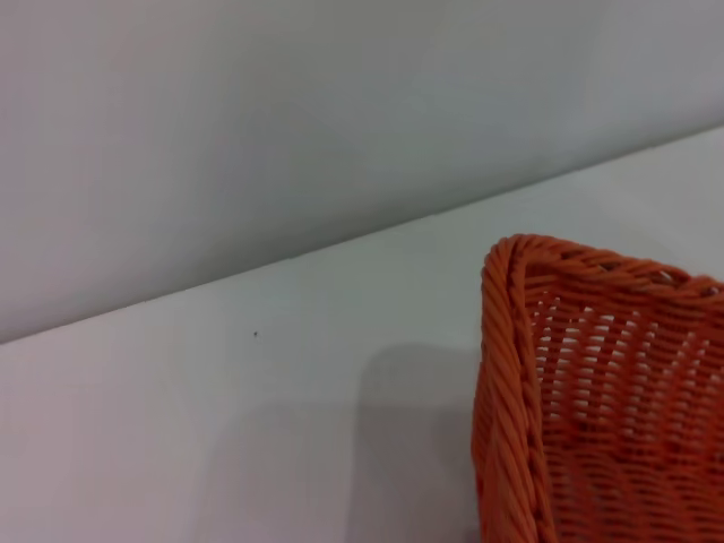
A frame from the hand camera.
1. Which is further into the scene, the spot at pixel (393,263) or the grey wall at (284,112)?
spot at pixel (393,263)
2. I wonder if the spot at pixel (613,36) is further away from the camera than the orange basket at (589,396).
yes
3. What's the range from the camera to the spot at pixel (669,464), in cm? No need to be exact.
35
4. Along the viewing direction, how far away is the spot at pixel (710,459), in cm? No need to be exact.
35
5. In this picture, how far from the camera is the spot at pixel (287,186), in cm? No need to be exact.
42
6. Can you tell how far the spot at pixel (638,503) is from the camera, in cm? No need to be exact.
33
